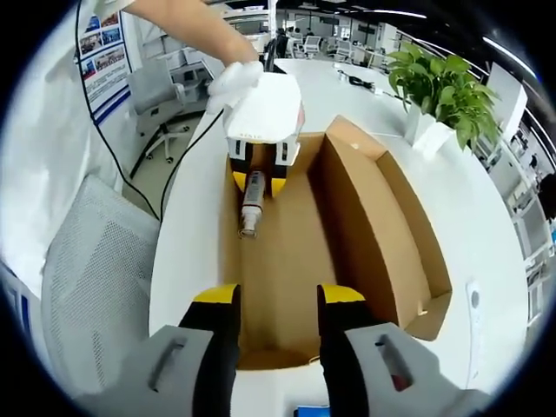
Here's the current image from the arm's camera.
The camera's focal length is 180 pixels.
The spot at pixel (194, 135) is further than the white table at (187, 252) by how much? Tell me briefly. -> Roughly 18.1 cm farther from the camera.
What is the distance between the camera and the box at (374, 235)? Tell me briefly. -> The camera is 17.5 cm from the box at (374, 235).
Range to the bottle at (251, 213)? Tell me briefly. -> Approximately 25.9 cm.
